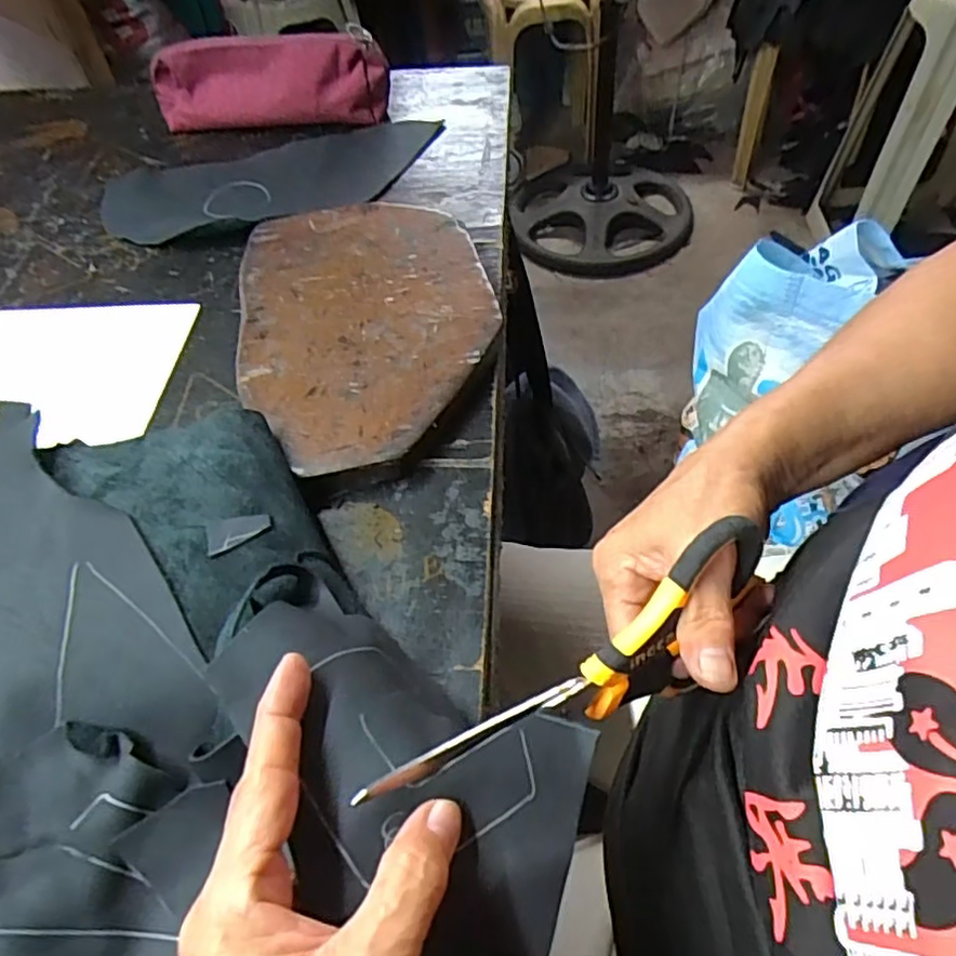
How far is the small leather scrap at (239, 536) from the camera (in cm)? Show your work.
Endpoints: (206, 542), (271, 517)
Real span ≈ 3.4 cm
Apparent span = sqrt((271 - 206)^2 + (542 - 517)^2) = 70 px
Focal length ≈ 680 px
Depth = focal length * real span / apparent span = 680 * 3.4 / 70 = 33.0 cm
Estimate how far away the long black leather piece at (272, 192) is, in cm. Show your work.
Endpoints: (100, 215), (423, 152)
Real span ≈ 31.4 cm
Apparent span = sqrt((423 - 100)^2 + (215 - 152)^2) = 329 px
Depth = focal length * real span / apparent span = 680 * 31.4 / 329 = 64.9 cm
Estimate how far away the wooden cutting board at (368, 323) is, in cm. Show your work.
Endpoints: (367, 203), (365, 468)
Real span ≈ 18.8 cm
Apparent span = sqrt((367 - 365)^2 + (468 - 203)^2) = 265 px
Depth = focal length * real span / apparent span = 680 * 18.8 / 265 = 48.2 cm
